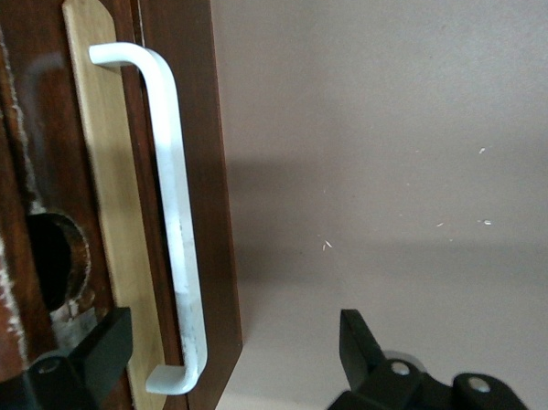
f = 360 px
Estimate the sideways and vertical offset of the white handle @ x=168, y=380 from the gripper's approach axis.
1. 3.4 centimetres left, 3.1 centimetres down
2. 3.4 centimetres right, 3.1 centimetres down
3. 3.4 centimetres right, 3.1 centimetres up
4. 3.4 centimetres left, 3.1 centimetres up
1
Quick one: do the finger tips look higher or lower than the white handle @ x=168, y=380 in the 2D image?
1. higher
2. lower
1
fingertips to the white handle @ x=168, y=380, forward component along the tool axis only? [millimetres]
9 millimetres.
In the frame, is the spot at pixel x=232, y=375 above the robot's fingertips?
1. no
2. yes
1
